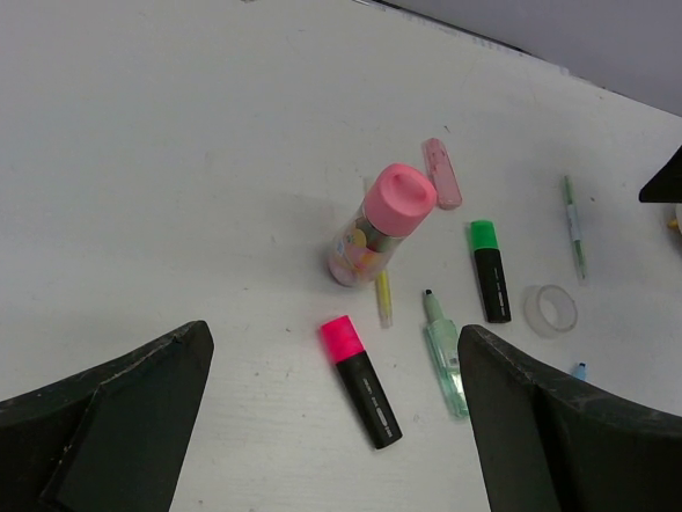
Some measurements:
- Would the pink eraser at (441, 174) remain out ahead of the end effector after it moves 71 cm forward?
- nope
- Determine the left-right offset of the pink eraser at (441, 174) from the fingertips. I need it in centimetres. Tell me briefly.
- It comes to 9.9 cm right.
- If the jaws kept going straight ahead, would they pass within 3 cm of the pink-capped glue stick at (400, 199)?
- nope
- Is the green pen at (441, 335) within a radius of 20 cm around the gripper fingertips?
- nope
- How far is the pink-capped glue stick at (400, 199) beyond where the jaws currently end, along the gripper axis? I need it in centimetres. Tell me briefly.
- About 14.5 cm, forward only.
